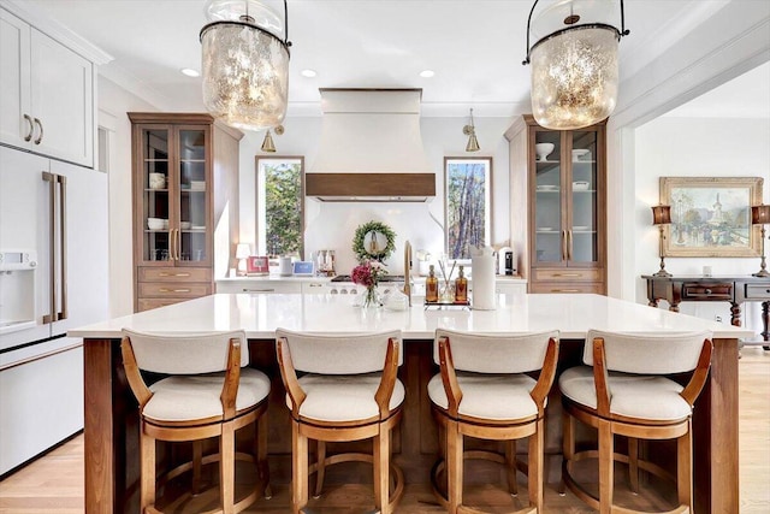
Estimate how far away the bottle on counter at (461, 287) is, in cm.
227.3
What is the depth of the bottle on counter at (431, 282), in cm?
230.9
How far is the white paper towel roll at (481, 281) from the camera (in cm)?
214.5
